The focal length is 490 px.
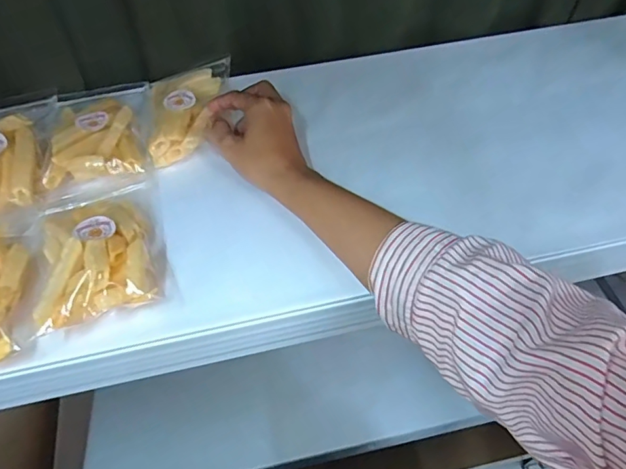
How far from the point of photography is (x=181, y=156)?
0.442 m

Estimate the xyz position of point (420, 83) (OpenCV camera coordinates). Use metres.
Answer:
(0.116, -0.162, 0.521)

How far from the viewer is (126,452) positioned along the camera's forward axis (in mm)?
725

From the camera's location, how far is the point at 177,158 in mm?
442

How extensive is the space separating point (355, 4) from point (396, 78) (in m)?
0.087

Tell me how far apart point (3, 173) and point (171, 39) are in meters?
0.201

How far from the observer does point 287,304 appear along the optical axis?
1.222ft

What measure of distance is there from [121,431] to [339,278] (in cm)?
55.3

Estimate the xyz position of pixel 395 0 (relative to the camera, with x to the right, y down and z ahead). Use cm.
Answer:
(8.8, -24.8, 51.7)

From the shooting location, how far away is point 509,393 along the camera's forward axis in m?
0.275

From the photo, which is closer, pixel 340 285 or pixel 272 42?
pixel 340 285

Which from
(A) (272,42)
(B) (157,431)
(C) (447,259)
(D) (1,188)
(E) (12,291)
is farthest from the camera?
(B) (157,431)

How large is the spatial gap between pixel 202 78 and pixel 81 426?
1.801ft

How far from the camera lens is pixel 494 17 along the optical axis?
0.543 meters

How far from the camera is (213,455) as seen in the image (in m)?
0.753

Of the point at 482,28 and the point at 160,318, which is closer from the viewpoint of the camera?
the point at 160,318

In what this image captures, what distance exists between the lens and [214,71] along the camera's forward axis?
19.49 inches

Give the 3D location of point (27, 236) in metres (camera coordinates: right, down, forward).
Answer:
(-0.224, 0.001, 0.381)

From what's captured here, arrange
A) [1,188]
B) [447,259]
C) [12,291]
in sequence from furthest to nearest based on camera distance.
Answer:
[1,188], [12,291], [447,259]

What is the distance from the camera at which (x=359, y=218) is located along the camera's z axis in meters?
0.364

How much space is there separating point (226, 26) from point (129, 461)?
2.041ft

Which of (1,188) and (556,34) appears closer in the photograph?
(1,188)

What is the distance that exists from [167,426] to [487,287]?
2.110 feet
